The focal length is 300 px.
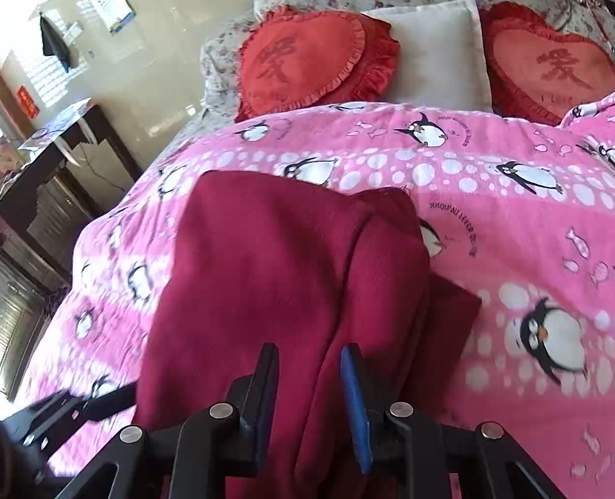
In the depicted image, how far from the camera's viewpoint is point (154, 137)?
1.435 m

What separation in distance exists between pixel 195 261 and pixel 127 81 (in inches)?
61.63

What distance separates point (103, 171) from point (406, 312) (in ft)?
7.047

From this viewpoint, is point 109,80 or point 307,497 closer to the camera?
point 307,497

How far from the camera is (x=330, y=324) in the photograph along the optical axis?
4.93 inches

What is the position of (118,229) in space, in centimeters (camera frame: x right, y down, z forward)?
(-26.4, -3.3, 36.2)

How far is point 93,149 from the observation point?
1.274m

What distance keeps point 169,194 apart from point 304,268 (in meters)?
0.268

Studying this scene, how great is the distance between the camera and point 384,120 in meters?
0.296

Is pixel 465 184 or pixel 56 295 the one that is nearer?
pixel 465 184

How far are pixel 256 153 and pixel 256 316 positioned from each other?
0.707 ft

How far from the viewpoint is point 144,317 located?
0.932 ft

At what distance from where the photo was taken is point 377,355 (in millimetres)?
111

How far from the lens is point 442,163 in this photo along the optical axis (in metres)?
0.218

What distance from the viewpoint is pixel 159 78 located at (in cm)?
113.9

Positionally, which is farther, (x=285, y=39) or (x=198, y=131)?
(x=198, y=131)

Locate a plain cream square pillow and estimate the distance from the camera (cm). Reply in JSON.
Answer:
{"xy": [439, 53], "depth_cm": 47.8}

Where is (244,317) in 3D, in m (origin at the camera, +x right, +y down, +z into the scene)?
(-0.034, 0.036, 0.154)
